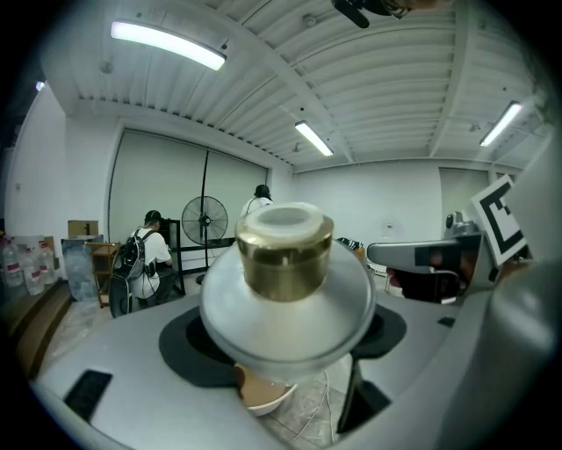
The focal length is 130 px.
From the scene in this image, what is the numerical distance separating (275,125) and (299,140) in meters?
0.676

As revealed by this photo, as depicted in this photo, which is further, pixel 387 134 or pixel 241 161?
pixel 241 161

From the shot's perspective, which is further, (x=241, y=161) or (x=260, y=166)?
(x=260, y=166)

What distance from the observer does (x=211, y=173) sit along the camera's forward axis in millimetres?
2433

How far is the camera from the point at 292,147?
2.879 meters

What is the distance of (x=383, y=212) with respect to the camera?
2604 mm

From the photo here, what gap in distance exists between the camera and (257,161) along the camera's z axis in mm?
3062

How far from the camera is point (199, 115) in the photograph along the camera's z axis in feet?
5.427

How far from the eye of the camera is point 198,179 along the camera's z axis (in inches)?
88.18

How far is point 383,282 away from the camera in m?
2.027

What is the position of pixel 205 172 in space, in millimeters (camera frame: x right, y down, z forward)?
(-1545, -1034, 2349)

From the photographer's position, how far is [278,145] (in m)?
2.824

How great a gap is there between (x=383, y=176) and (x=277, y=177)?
8.961 feet

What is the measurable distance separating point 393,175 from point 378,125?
52.05 inches

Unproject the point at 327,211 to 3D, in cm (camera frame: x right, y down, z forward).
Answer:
(121.2, -34.5, 349.9)

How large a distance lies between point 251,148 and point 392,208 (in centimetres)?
354.6

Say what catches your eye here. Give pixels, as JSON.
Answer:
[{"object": "container", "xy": [286, 290]}]
